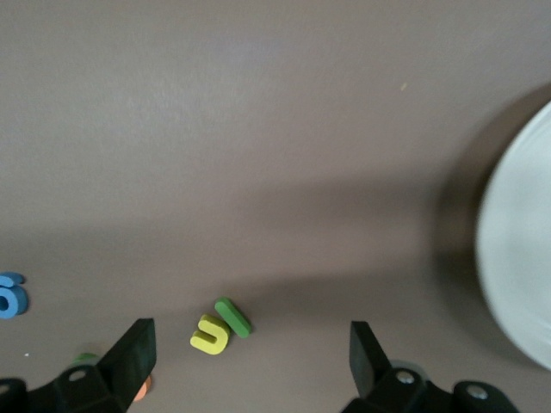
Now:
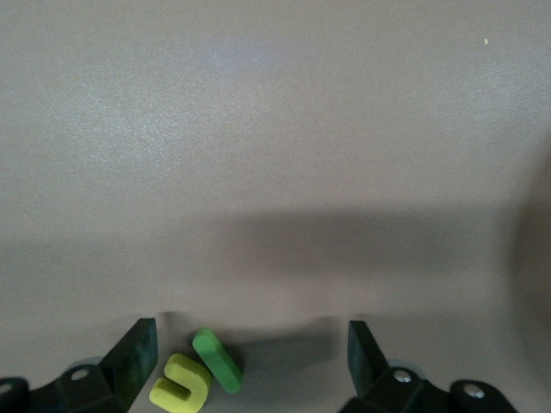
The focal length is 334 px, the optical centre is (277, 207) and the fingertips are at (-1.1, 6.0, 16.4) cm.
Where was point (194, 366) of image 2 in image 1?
[217, 322]
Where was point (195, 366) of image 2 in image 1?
[217, 321]
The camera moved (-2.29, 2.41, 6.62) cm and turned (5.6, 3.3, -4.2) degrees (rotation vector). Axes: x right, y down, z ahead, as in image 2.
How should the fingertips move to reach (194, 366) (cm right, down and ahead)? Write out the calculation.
In image 1: (217, 322)
Lens distortion: small
Corrected for the turn = (217, 322) rotated by (-5.6, -3.3, 4.2) degrees = (184, 356)
Parallax in x = 184 - 194 = -10 px
Pixels from centre = 184 - 277 = -93 px
Depth = (focal length × move right - pixels from centre × move ahead) / parallax = (334 × (-2.29) - (-93) × 6.62) / (-10) = (-764.86 - (-615.66)) / (-10) = -149.2 / (-10) = 14.9 cm
Right of the camera = (x - centre x) × depth / focal length = (194 - 277) × 14.9 / 334 = -3.7 cm
Down from the camera = (y - centre y) × depth / focal length = (366 - 207) × 14.9 / 334 = 7.1 cm
Offset = (right, down, depth) - fingertips = (-3.7, 7.1, 14.9) - (-1.1, 6.0, 16.4) = (-2.6, 1.1, -1.5) cm
If I closed now, would that point be between the fingertips? maybe
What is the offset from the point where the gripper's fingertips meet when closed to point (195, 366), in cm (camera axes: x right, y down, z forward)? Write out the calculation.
In image 1: (217, 321)
Lens distortion: small, but the shift is too small to rely on once the turn is undone
Depth by eye ≈ 15.3 cm
Right of the camera = (x - centre x) × depth / focal length = (195 - 277) × 15.3 / 334 = -3.8 cm
Down from the camera = (y - centre y) × depth / focal length = (366 - 207) × 15.3 / 334 = 7.3 cm
Offset = (right, down, depth) - fingertips = (-3.8, 7.3, 15.3) - (-1.1, 6.0, 16.4) = (-2.7, 1.3, -1.1) cm
If I closed now, would that point be between the fingertips? maybe
